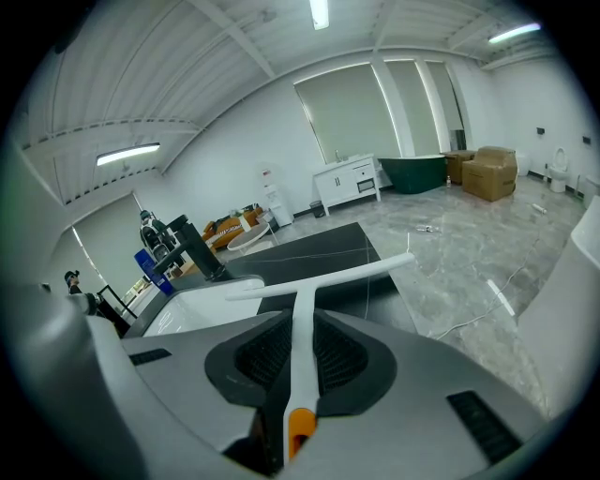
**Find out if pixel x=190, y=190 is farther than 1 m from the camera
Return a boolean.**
true

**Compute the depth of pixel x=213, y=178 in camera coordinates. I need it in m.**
2.85 m

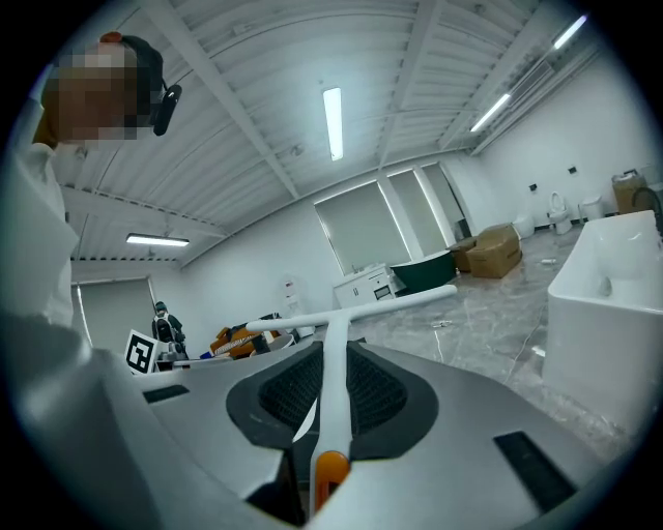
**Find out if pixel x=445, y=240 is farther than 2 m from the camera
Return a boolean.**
true

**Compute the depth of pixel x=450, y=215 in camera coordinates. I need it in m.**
3.25 m

